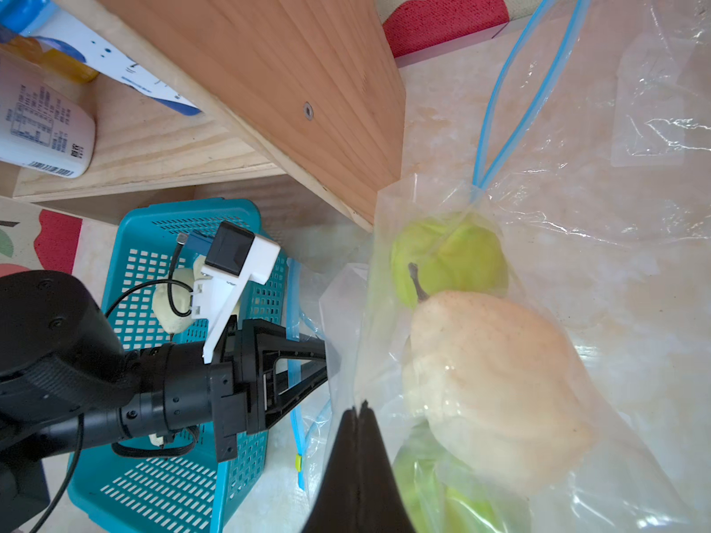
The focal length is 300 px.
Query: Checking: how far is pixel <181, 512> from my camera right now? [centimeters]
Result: around 34.6 centimeters
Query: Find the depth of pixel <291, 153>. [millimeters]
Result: around 174 millimeters
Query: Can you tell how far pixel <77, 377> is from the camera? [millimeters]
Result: around 158 millimeters
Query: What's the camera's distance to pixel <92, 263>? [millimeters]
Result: around 642 millimeters
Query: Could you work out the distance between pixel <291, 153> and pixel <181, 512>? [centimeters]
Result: around 40.0 centimeters
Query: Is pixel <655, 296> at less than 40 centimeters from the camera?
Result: yes
